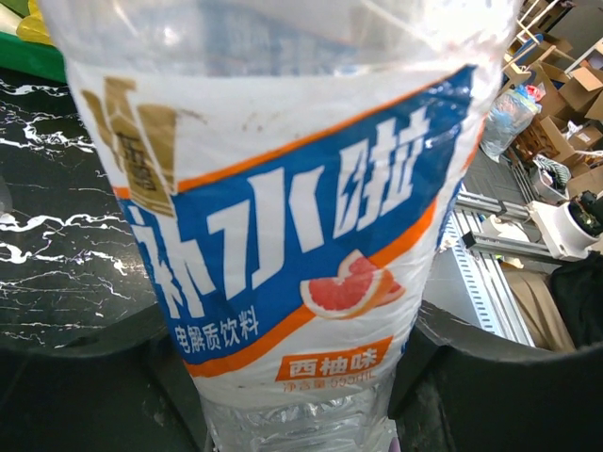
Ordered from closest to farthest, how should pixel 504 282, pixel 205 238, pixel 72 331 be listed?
pixel 205 238, pixel 72 331, pixel 504 282

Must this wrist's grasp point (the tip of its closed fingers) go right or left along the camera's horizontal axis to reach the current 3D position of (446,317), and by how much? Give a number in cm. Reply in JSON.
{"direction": "right", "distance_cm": 3.9}

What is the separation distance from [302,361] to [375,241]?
31mm

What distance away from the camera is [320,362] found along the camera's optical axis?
76mm

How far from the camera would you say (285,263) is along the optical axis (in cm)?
6.1

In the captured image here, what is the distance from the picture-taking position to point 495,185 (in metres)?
2.777

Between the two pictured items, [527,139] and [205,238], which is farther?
[527,139]

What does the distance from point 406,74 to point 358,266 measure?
3.1 centimetres

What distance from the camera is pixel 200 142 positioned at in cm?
5.0

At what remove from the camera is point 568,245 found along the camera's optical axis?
85.5cm

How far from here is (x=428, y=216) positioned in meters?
0.062

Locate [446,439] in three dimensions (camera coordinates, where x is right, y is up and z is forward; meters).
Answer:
(0.030, -0.044, 0.076)

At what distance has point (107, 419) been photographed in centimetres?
6.2

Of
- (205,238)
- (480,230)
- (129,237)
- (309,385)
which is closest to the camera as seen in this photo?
(205,238)

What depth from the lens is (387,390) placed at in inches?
3.77

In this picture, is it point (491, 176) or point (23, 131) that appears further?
point (491, 176)

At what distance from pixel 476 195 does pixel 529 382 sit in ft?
2.921

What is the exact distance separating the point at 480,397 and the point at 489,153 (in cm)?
347.5

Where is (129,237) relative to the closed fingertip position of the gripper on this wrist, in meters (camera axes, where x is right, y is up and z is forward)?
(-0.218, 0.009, 0.315)

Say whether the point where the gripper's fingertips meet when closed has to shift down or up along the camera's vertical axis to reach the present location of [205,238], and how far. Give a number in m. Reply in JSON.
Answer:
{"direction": "up", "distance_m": 0.018}

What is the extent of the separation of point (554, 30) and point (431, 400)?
4569 millimetres

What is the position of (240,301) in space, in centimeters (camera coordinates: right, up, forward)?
(-1.1, -1.3, 6.5)

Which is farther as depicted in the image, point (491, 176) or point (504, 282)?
point (491, 176)

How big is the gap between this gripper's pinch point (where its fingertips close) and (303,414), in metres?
0.066

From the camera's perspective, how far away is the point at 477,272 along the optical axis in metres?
0.730

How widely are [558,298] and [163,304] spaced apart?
1.015m

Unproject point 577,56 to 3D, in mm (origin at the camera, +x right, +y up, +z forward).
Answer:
(2687, 1691, 3563)
